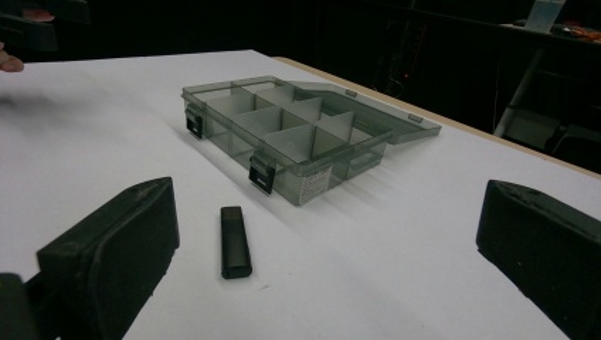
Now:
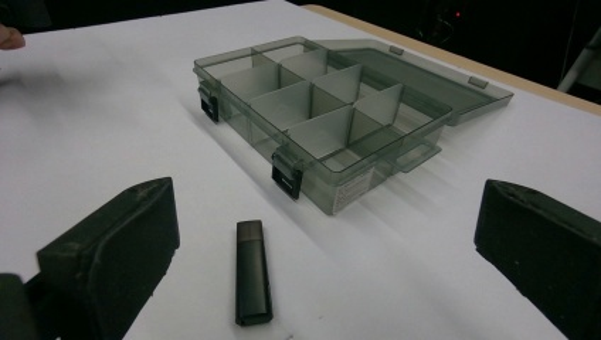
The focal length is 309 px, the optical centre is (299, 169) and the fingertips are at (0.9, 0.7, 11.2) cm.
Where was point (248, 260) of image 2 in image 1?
[230, 231]
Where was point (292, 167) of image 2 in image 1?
[267, 165]
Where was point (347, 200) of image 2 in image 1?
[311, 194]
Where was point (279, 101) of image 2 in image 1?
[256, 120]
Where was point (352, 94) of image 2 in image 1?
[315, 118]
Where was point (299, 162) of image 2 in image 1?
[273, 160]
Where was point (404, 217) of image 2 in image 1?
[356, 208]
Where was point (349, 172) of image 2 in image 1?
[312, 166]
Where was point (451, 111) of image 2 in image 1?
[391, 131]
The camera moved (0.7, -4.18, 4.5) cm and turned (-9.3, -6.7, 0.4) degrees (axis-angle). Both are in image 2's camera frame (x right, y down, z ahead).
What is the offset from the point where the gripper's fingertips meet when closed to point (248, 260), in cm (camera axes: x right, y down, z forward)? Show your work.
In image 1: (230, 231)
Lens distortion: small
Without the rotation = (230, 231) rotated by (9.3, 6.7, -0.4) degrees = (268, 180)
Shift in y = 180 - 260 = -80 px
Pixels from centre = 180 - 169 = 11 px
Depth = (focal length · move down - pixels from centre · move ahead) / shift = (309 · (-4.18) - 11 · 4.5) / (-80) = (-1291.62 - 49.5) / (-80) = -1341.12 / (-80) = 16.8 cm
Right of the camera = (x - centre x) · depth / focal length = (248 - 299) · 16.8 / 309 = -2.8 cm
Down from the camera = (y - centre y) · depth / focal length = (260 - 169) · 16.8 / 309 = 4.9 cm
From the fingertips = (right, down, depth) - fingertips = (-2.8, 4.9, 16.8) - (0.9, 0.7, 11.2) = (-3.7, 4.2, 5.6) cm
Between the fingers? no
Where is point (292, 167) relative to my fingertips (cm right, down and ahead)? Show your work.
In image 1: (267, 165)
Lens distortion: small
Without the rotation = (267, 165) rotated by (9.3, 6.7, -0.4) degrees = (303, 114)
Shift in y = 114 - 167 = -53 px
Pixels from centre = 114 - 169 = -55 px
Depth = (focal length · move down - pixels from centre · move ahead) / shift = (309 · (-4.18) - (-55) · 4.5) / (-53) = (-1291.62 - (-247.5)) / (-53) = -1044.12 / (-53) = 19.7 cm
Right of the camera = (x - centre x) · depth / focal length = (292 - 299) · 19.7 / 309 = -0.4 cm
Down from the camera = (y - centre y) · depth / focal length = (167 - 169) · 19.7 / 309 = -0.1 cm
From the fingertips = (right, down, depth) - fingertips = (-0.4, -0.1, 19.7) - (0.9, 0.7, 11.2) = (-1.3, -0.8, 8.5) cm
Between the fingers? no
